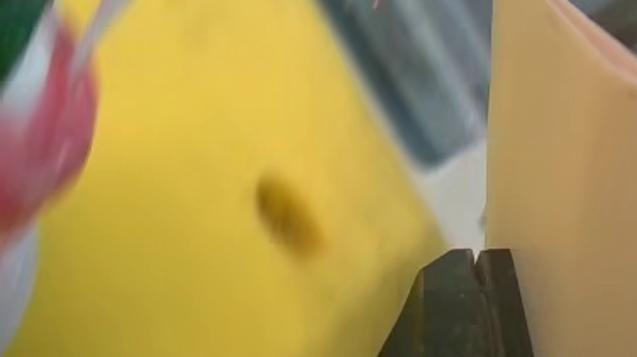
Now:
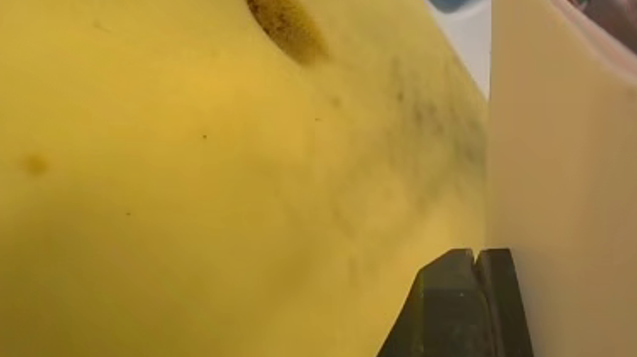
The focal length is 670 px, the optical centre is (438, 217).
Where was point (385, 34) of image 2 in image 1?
[373, 211]
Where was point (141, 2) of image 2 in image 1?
[172, 221]
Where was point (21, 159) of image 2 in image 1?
out of view
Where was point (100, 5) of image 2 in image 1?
[139, 232]
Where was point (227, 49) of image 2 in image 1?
[240, 255]
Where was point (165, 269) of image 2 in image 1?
out of view
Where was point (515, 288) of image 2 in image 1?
on the gripper
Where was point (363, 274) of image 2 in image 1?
out of view
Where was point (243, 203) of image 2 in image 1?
out of view
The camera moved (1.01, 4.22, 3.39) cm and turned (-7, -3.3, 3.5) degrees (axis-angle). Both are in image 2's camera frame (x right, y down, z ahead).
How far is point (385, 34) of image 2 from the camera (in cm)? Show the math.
In image 1: (373, 211)
Lens distortion: small
Corrected for the turn = (373, 211) rotated by (7, 3.3, -3.5) degrees = (409, 132)
Disparity in y = 132 - 34 = 98 px
Pixels from centre = 132 - 217 = -85 px
Depth = (focal length · move down - pixels from centre · move ahead) / disparity = (670 · 4.22 - (-85) · 3.39) / 98 = (2827.4 - (-288.15)) / 98 = 3115.55 / 98 = 31.8 cm
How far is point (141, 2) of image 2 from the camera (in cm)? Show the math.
In image 1: (172, 221)
Lens distortion: small
Corrected for the turn = (172, 221) rotated by (7, 3.3, -3.5) degrees = (213, 154)
Disparity in y = 154 - 2 = 152 px
Pixels from centre = 154 - 217 = -63 px
Depth = (focal length · move down - pixels from centre · move ahead) / disparity = (670 · 4.22 - (-63) · 3.39) / 152 = (2827.4 - (-213.57)) / 152 = 3040.97 / 152 = 20.0 cm
